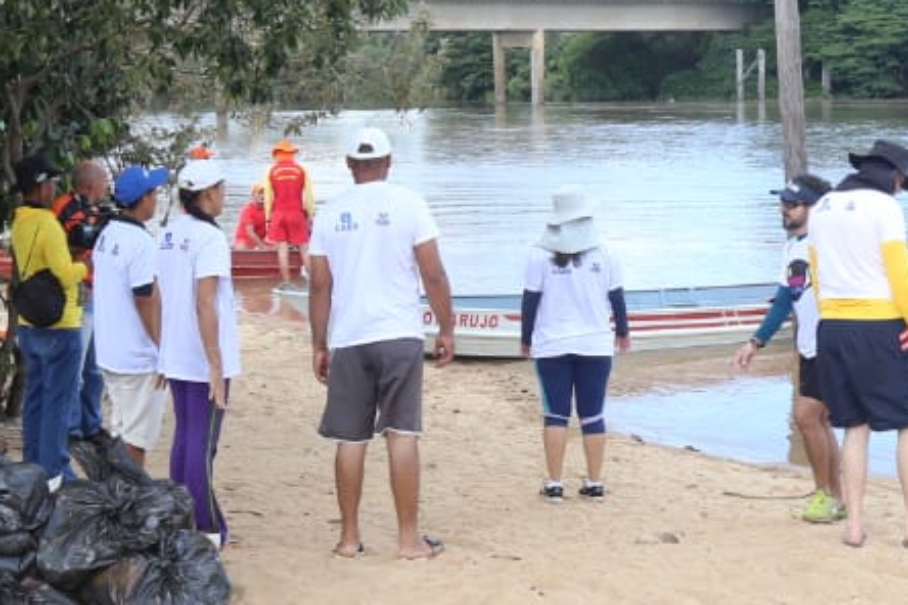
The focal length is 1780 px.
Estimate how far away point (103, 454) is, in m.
7.125
